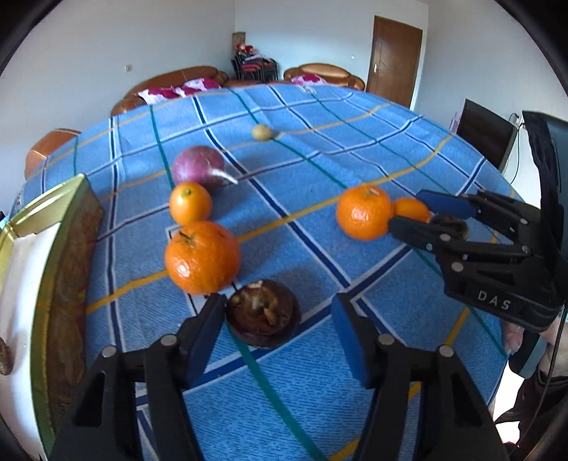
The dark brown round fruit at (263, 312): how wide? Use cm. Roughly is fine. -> 4cm
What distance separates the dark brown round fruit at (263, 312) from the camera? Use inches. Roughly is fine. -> 4in
